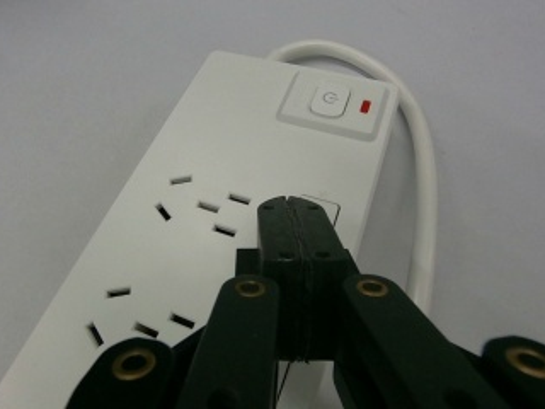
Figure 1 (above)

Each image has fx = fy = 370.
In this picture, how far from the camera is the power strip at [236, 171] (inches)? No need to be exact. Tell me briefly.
About 5 inches from the camera.
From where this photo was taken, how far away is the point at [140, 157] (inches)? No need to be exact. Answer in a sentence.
The depth is 7 inches.
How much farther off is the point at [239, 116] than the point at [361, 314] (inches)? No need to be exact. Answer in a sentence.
The point at [239, 116] is 3 inches farther back.
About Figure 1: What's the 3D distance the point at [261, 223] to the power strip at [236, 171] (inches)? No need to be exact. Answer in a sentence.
I get 2 inches.
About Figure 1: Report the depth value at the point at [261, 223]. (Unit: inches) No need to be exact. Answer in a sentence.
It's roughly 4 inches from the lens.
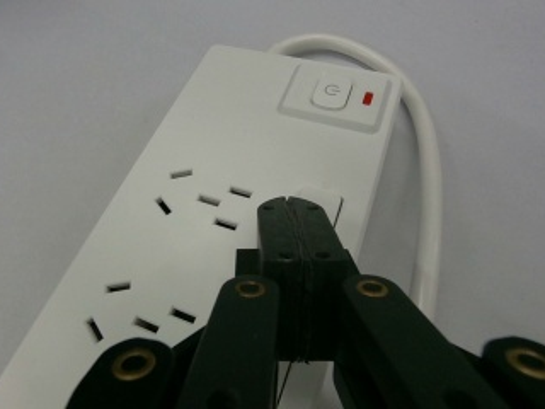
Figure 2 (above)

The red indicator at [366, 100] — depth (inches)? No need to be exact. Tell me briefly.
Maybe 6 inches.
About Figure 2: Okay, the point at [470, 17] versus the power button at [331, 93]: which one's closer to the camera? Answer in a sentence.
The power button at [331, 93] is in front.
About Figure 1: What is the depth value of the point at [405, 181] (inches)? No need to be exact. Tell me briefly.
Somewhere near 6 inches.
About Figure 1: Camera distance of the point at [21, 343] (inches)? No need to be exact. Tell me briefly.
Approximately 5 inches.
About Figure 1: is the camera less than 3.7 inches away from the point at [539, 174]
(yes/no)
no
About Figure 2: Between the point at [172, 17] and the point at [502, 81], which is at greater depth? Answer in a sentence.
My answer is the point at [172, 17].
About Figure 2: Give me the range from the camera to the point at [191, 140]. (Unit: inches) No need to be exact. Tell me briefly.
Maybe 5 inches.
